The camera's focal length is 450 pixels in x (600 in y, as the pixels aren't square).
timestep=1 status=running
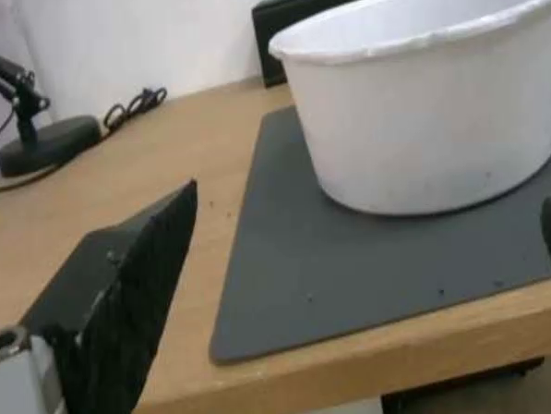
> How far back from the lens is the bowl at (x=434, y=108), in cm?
25.1 centimetres
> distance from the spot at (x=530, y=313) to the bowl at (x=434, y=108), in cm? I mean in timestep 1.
9.9 centimetres
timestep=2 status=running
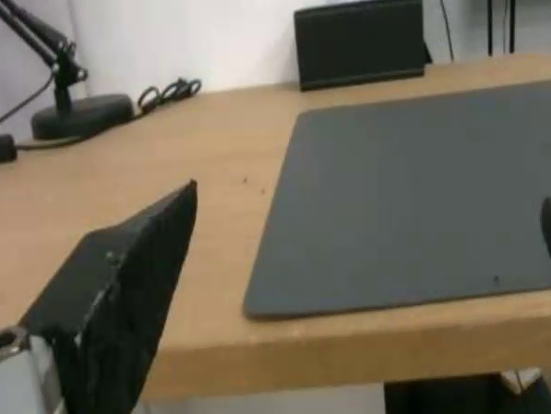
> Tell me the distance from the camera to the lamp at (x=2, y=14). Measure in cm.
70.1 centimetres
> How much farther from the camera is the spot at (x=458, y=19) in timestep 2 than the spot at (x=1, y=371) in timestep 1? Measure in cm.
270.7 centimetres
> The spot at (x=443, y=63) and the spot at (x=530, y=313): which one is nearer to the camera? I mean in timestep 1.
the spot at (x=530, y=313)
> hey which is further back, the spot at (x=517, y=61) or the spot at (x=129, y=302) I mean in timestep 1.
the spot at (x=517, y=61)
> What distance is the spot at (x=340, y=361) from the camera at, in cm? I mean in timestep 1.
22.8 centimetres
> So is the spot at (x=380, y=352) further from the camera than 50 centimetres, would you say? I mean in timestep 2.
nope
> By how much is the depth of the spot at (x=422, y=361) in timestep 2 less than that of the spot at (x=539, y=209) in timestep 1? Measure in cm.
4.6 centimetres
